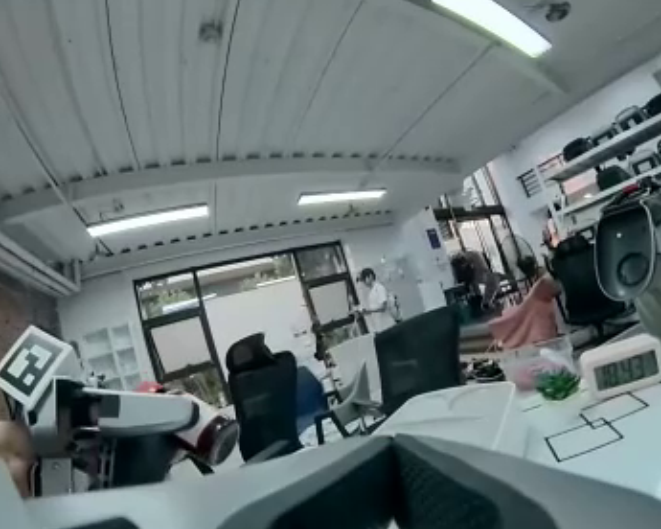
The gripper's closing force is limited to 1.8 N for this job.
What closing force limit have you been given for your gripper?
My gripper's closing force is limited to 1.8 N.
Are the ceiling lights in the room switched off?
No, the ceiling lights are on.
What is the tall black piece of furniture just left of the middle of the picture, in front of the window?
It is a black office chair with a headrest.
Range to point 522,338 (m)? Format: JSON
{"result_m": 2.20}
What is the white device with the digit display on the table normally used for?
Telling the time
